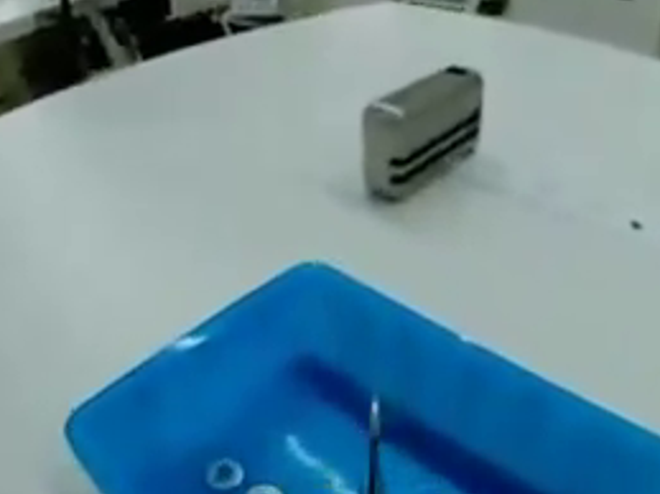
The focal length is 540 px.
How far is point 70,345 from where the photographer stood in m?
0.260

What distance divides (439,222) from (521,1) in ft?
8.177

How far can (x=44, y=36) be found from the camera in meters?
2.159

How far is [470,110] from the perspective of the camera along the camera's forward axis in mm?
384

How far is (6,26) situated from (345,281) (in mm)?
2033

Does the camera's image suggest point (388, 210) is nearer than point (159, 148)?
Yes

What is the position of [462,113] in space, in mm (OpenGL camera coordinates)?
(96, 98, -376)

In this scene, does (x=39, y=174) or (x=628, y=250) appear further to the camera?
(x=39, y=174)

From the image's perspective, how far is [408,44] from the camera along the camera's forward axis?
72.8 cm

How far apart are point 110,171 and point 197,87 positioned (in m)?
0.214

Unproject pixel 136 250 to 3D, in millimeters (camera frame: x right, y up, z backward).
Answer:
(-124, -2, -330)

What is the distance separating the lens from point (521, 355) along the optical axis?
0.796 feet

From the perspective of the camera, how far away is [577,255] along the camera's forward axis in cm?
30.4

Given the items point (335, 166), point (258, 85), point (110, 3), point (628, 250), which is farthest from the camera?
point (110, 3)

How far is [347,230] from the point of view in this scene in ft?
1.110

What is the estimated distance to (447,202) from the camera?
36.1cm

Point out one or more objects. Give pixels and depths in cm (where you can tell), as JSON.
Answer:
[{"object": "tweezers", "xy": [375, 451]}, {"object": "container", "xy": [307, 411], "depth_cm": 22.1}]

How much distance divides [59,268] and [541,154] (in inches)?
14.83
